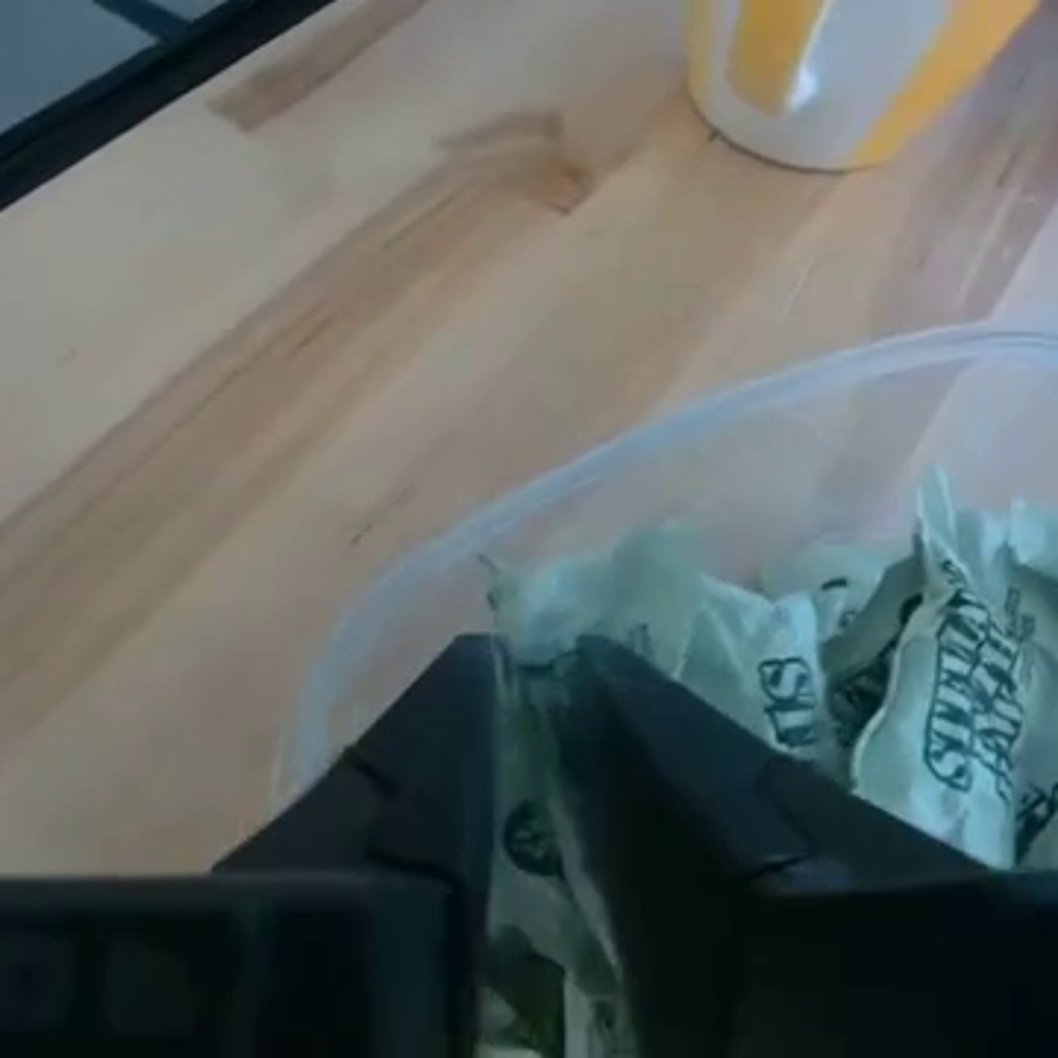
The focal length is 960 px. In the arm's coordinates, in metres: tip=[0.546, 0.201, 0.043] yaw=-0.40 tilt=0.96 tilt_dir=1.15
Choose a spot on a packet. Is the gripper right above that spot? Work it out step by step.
Packet: at (533, 809)
Going straight down, the gripper lands at: (521, 817)
Gap right in the picture ≈ -0.003 m
Gap up in the picture ≈ -0.013 m
Picture right, in the arm's axes = (cos(yaw), sin(yaw)) = (cos(-0.40), sin(-0.40)) = (0.921, -0.389)
Picture up, in the arm's axes = (-sin(yaw), cos(yaw)) = (0.389, 0.921)
Move = gap right × picture right + gap up × picture up = -0.003 × (0.921, -0.389) + (-0.013) × (0.389, 0.921) = (-0.008, -0.011) m
Target = tip + move = (0.546, 0.201) + (-0.008, -0.011) = (0.538, 0.190) m
Distance to move = √((-0.008)² + (-0.011)²) = 0.014 m
Lined up (within 0.02 m)? 0.014 < 0.02, so yes
